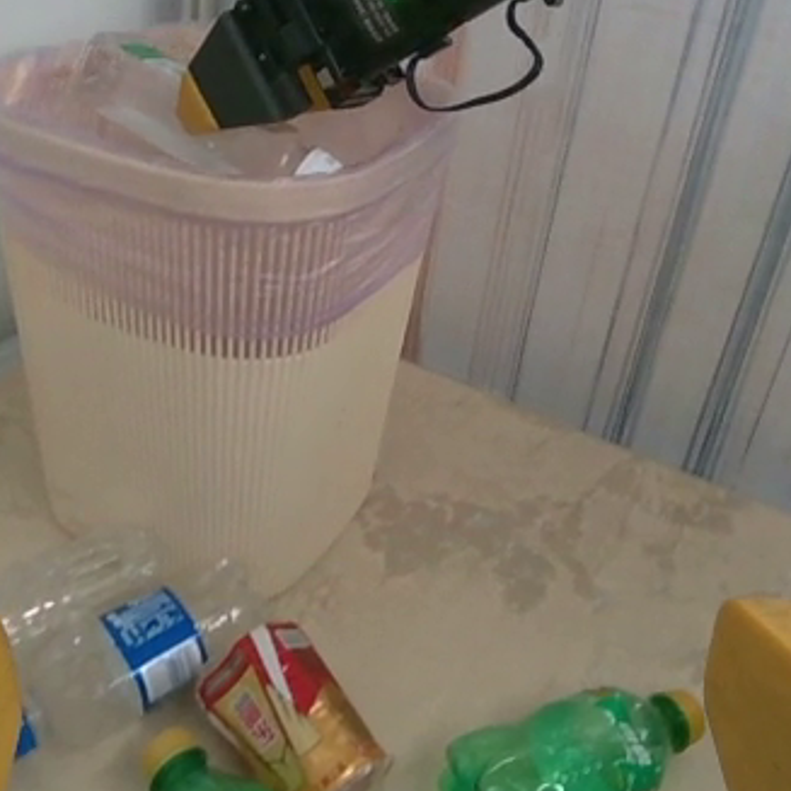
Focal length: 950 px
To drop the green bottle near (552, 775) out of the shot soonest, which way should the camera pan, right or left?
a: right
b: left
b: left
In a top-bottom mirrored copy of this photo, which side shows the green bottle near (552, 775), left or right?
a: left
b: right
b: right
